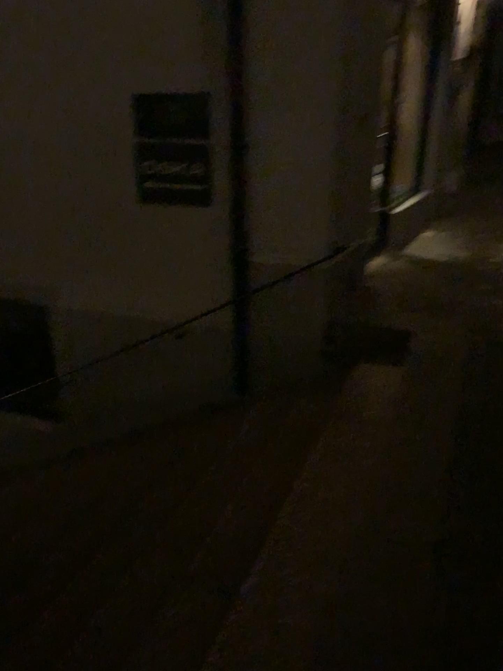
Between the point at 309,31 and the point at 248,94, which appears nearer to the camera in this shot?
the point at 309,31

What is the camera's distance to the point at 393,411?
2.78 m

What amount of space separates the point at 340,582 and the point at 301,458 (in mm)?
1100

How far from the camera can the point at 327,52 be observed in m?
3.27

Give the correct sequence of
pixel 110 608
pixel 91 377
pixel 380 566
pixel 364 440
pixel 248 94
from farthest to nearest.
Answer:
pixel 91 377
pixel 248 94
pixel 364 440
pixel 110 608
pixel 380 566

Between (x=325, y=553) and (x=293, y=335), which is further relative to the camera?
(x=293, y=335)

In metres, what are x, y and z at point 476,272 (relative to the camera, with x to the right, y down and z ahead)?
(1.91, -0.47, 4.67)

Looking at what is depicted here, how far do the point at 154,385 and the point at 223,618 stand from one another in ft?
9.15

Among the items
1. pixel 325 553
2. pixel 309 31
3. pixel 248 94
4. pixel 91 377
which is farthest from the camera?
pixel 91 377

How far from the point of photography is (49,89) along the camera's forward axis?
388cm

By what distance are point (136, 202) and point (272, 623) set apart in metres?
3.02

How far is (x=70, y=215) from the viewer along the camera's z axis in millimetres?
4195

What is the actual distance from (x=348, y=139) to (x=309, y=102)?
44 centimetres

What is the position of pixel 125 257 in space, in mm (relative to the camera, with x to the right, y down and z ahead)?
(-940, -537, 4176)

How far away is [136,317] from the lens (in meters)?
4.36

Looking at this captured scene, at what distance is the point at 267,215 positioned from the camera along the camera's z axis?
144 inches

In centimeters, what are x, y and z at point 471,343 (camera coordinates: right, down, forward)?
(135, 9, 338)

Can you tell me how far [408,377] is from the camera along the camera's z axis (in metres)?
2.98

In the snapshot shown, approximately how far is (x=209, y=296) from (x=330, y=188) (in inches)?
45.4

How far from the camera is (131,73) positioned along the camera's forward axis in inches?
143

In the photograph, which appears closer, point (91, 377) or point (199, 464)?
point (199, 464)

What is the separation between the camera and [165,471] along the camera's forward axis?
352 cm

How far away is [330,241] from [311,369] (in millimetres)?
903
